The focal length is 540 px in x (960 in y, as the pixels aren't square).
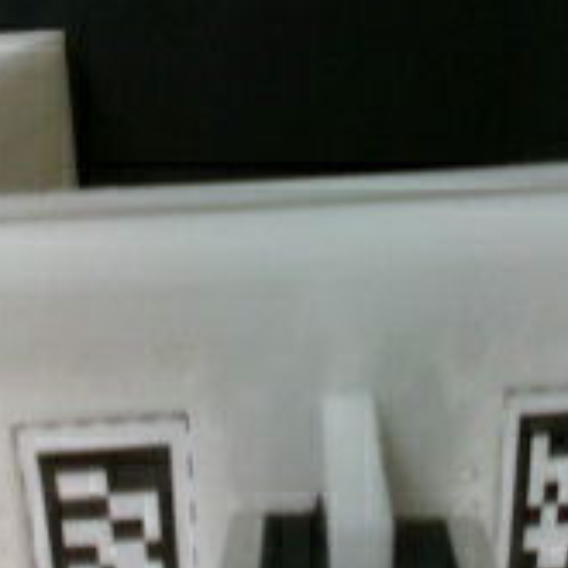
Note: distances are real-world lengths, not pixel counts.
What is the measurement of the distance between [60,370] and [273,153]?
70mm

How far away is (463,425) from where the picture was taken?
9.1 centimetres

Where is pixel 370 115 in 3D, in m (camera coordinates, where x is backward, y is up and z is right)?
(-0.131, 0.023, 0.021)

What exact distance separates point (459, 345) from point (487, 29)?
0.059 meters

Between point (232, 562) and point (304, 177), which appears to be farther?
point (304, 177)

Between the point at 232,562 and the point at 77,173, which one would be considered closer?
the point at 232,562

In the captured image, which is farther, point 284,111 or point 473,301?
point 284,111

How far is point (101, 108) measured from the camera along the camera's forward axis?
132mm

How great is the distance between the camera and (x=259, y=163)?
0.134 m

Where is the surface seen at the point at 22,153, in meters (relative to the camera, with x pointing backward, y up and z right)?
(-0.090, 0.012, -0.042)

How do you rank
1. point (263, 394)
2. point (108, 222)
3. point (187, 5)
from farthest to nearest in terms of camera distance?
point (187, 5) → point (263, 394) → point (108, 222)

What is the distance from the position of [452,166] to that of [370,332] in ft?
0.232

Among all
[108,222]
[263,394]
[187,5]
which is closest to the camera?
[108,222]

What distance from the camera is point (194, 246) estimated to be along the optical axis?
7.5 cm

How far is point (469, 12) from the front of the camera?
0.126 metres

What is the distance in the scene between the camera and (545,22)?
126mm

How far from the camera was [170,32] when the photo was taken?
0.421 feet

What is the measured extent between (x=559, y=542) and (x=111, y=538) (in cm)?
7.8

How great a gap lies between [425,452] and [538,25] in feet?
0.244

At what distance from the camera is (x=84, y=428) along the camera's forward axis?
8.2 cm

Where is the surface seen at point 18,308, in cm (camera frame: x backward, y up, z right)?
(-7.1, -0.2, -3.3)

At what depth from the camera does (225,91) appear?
0.131m
